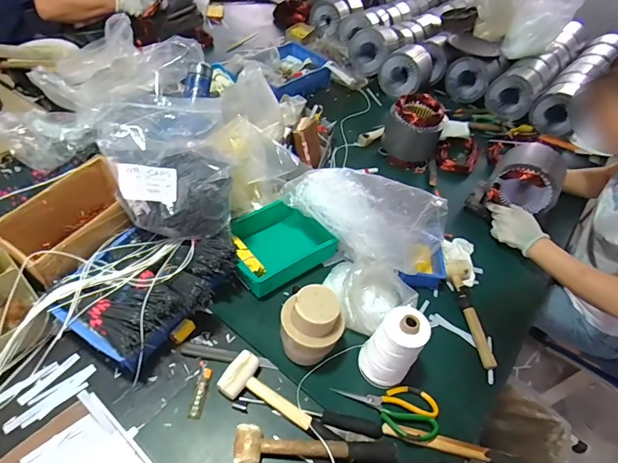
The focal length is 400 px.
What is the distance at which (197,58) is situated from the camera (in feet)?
4.013

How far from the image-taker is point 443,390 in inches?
30.87

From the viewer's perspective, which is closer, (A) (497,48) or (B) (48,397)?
(B) (48,397)

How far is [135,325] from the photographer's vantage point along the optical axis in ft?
2.166

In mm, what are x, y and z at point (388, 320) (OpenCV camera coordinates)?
(132, 151, 667)

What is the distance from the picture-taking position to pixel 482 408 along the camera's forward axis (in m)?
0.773

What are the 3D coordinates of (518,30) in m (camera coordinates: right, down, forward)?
(0.891, -0.852, 1.782)

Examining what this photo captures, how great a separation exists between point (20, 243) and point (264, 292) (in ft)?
1.544

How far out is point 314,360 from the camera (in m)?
0.732

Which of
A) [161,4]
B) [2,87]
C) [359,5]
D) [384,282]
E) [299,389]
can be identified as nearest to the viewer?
[299,389]

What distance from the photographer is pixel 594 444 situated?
157.4cm

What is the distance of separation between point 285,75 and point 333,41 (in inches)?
19.53

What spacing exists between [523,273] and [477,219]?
181 mm

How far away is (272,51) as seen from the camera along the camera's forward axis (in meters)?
1.495

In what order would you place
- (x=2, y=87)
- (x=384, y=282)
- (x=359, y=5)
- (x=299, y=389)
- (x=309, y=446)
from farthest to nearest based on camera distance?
(x=359, y=5) → (x=2, y=87) → (x=384, y=282) → (x=299, y=389) → (x=309, y=446)

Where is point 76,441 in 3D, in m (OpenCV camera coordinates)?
(-0.356, 0.322, 0.588)

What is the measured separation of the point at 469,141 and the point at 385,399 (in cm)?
95.7

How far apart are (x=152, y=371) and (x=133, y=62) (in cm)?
88.0

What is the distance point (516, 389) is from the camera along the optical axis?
3.700 ft

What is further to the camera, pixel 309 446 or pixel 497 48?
pixel 497 48

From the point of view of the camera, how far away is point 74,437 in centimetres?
59.0

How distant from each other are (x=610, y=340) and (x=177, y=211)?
123.2 centimetres

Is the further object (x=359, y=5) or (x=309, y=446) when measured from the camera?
(x=359, y=5)
